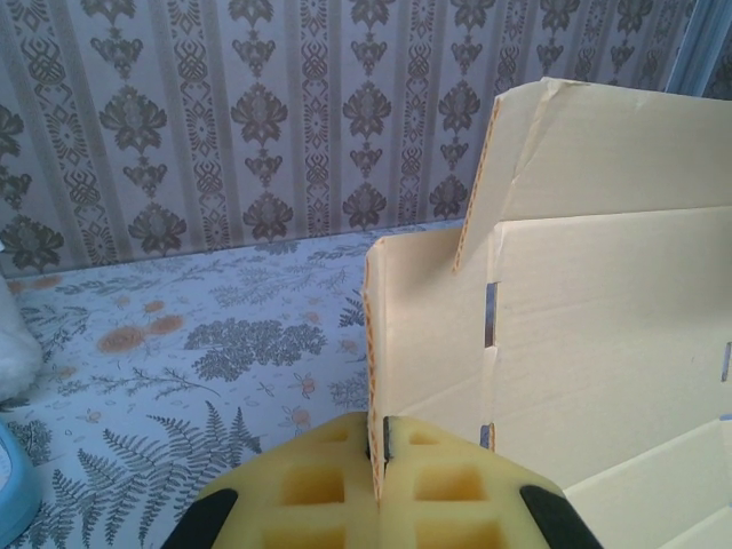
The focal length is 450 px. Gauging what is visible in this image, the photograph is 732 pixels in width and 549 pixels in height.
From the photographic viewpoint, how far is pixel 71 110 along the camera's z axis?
1.563 ft

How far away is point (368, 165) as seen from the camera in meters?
0.632

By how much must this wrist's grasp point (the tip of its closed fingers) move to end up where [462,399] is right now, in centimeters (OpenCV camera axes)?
(2.5, 0.1, 3.3)

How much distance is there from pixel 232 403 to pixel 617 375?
286 mm

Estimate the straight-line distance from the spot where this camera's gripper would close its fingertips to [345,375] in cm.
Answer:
29.9

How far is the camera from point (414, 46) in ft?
1.879

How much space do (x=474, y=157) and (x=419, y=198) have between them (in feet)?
0.350

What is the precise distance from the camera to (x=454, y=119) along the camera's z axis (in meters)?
0.645

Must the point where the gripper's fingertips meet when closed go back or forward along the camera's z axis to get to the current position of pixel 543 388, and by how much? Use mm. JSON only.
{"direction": "forward", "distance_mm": 50}

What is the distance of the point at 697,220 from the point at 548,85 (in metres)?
0.100

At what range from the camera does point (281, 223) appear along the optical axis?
2.061 feet

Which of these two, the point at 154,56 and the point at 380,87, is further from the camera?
the point at 380,87

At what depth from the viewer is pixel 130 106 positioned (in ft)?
1.622

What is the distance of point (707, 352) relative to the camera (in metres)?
0.189

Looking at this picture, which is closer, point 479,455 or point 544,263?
point 479,455

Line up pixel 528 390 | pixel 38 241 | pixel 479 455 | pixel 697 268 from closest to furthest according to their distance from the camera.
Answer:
pixel 479 455 < pixel 528 390 < pixel 697 268 < pixel 38 241

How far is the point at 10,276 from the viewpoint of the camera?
0.529m

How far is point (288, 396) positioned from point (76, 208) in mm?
370

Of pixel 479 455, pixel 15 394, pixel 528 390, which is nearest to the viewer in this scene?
pixel 479 455

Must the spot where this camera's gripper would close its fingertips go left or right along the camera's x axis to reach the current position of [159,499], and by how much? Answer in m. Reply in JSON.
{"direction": "left", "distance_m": 0.137}

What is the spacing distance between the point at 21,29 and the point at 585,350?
0.565 meters

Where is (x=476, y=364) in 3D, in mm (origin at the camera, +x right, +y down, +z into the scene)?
(30, 25, 127)

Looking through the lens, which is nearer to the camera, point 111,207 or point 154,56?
point 154,56

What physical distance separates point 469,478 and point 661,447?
163mm

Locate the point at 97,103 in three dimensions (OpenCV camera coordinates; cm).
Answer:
(-29.7, -18.7, 48.1)

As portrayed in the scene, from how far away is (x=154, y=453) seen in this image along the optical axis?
0.313 metres

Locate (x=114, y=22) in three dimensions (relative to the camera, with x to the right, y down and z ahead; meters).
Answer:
(-0.262, -0.260, 0.453)
